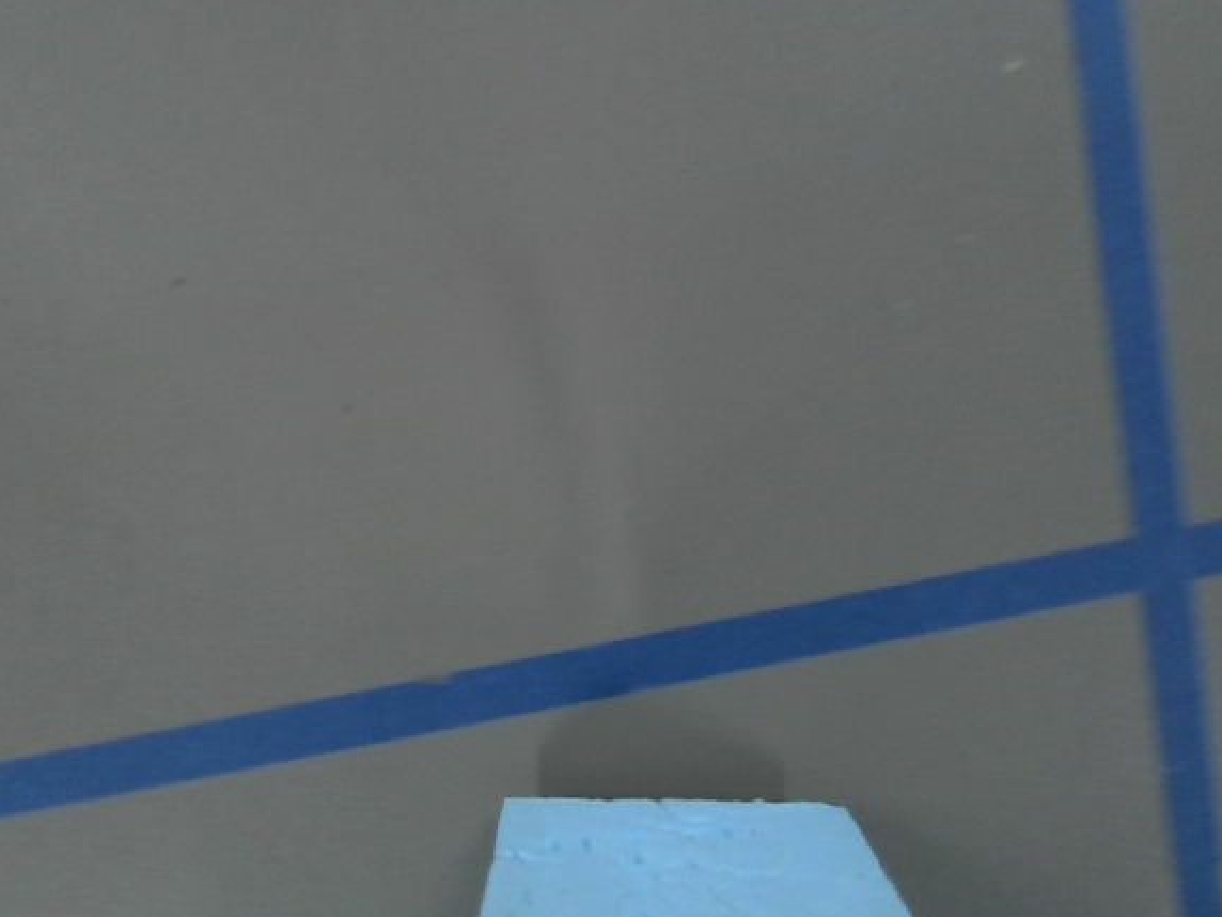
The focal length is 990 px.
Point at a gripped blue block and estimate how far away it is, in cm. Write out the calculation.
Location: (686, 903)
Opposite edges: (483, 898), (902, 898)
Size in the image = 902 - 483 = 419 px
Physical size ~ 6.0 cm
Distance = focal length * physical size / size in the image = 990 * 6.0 / 419 = 14.2 cm
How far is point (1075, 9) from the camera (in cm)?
18.3
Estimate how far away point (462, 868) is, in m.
0.185
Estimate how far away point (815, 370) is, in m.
0.185
